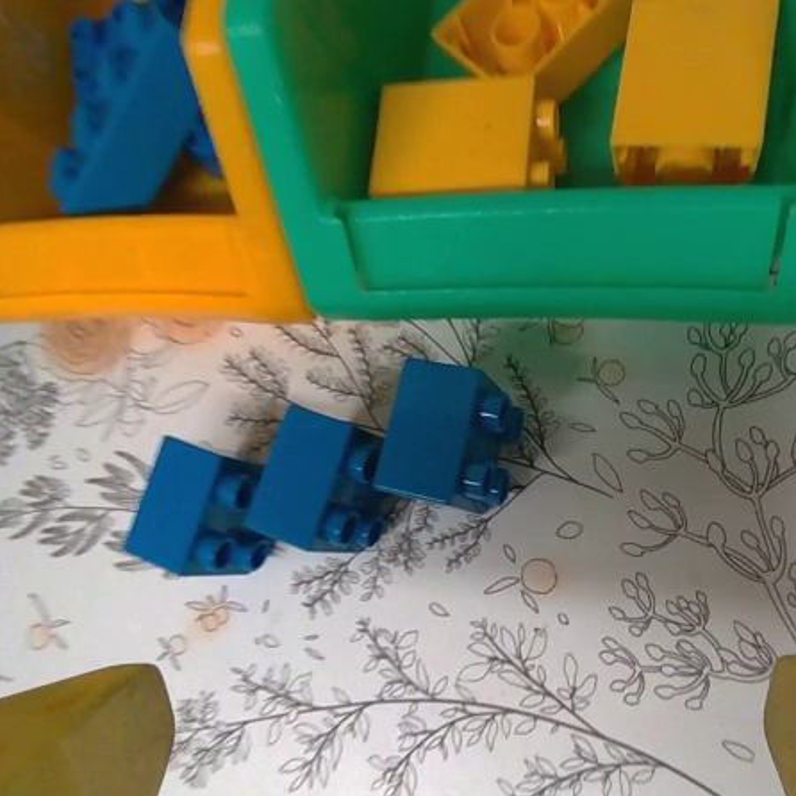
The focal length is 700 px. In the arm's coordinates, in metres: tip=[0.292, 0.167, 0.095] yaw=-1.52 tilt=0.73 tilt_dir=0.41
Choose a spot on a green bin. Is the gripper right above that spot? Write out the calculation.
Green bin: pixel (563, 268)
Where the gripper would land: (568, 646)
Gap right in the image ≈ 0.009 m
Gap up in the image ≈ 0.081 m
Image right, in the arm's axes = (cos(yaw), sin(yaw)) = (cos(-1.52), sin(-1.52)) = (0.051, -0.999)
Image up, in the arm's axes = (-sin(yaw), cos(yaw)) = (0.999, 0.051)
Move = gap right × image right + gap up × image up = 0.009 × (0.051, -0.999) + 0.081 × (0.999, 0.051) = (0.081, -0.005) m
New position = tip + move = (0.292, 0.167) + (0.081, -0.005) = (0.373, 0.162) m
Length of the move = √(0.081² + (-0.005)²) = 0.081 m
Lined up (within 0.02 m)? 0.081 ≥ 0.02, so no
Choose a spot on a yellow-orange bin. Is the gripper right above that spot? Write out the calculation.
Yellow-orange bin: pixel (99, 277)
Where the gripper would land: (568, 646)
Gap right in the image ≈ -0.115 m
Gap up in the image ≈ 0.098 m
Image right, in the arm's axes = (cos(yaw), sin(yaw)) = (cos(-1.52), sin(-1.52)) = (0.051, -0.999)
Image up, in the arm's axes = (-sin(yaw), cos(yaw)) = (0.999, 0.051)
Move = gap right × image right + gap up × image up = -0.115 × (0.051, -0.999) + 0.098 × (0.999, 0.051) = (0.092, 0.120) m
New position = tip + move = (0.292, 0.167) + (0.092, 0.120) = (0.384, 0.287) m
Length of the move = √(0.092² + 0.120²) = 0.151 m
Lined up (within 0.02 m)? 0.151 ≥ 0.02, so no
